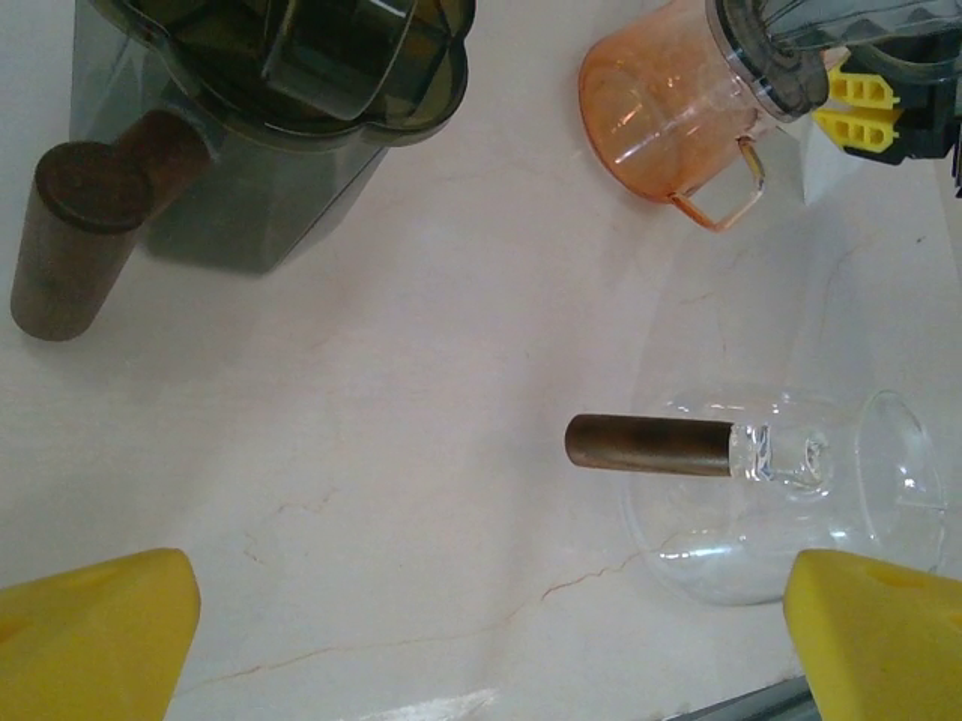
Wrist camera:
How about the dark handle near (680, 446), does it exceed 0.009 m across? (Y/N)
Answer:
Y
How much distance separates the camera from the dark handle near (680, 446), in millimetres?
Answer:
Roughly 214 mm
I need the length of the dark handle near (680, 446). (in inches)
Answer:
Roughly 2.4 in
